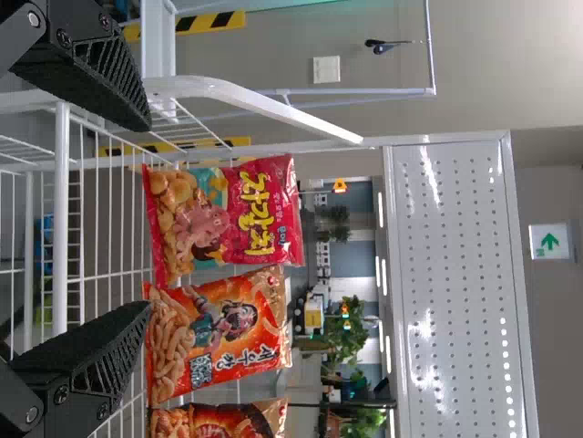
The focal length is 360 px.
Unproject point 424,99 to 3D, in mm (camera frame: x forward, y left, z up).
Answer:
(1514, -570, 491)

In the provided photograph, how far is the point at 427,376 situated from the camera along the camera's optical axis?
1.726ft

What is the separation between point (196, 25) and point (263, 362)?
63.77 inches

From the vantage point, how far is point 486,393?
20.38 inches

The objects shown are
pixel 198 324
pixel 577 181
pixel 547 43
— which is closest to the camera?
pixel 198 324

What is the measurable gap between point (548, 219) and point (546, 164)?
1.145 feet

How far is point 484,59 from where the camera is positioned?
4.888 ft

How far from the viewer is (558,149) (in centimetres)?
178.9

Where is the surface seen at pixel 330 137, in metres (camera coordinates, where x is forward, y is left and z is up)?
(0.497, -0.055, 0.108)

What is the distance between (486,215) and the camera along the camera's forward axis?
53.6 centimetres

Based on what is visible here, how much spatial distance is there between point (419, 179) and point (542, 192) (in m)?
2.157

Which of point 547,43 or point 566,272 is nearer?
point 547,43

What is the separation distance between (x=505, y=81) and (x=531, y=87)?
0.344 ft

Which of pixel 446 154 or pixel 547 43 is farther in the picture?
pixel 547 43

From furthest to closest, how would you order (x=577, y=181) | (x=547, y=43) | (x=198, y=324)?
(x=577, y=181)
(x=547, y=43)
(x=198, y=324)

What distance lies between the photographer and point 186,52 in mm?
1678

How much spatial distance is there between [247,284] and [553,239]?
240.8 centimetres

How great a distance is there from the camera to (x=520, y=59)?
1.469m

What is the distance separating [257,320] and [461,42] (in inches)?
60.44

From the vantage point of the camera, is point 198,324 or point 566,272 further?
point 566,272

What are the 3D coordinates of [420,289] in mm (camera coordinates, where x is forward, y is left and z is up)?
(537, -195, -112)

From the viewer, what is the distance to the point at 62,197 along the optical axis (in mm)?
315

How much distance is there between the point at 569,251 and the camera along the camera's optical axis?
2.204m
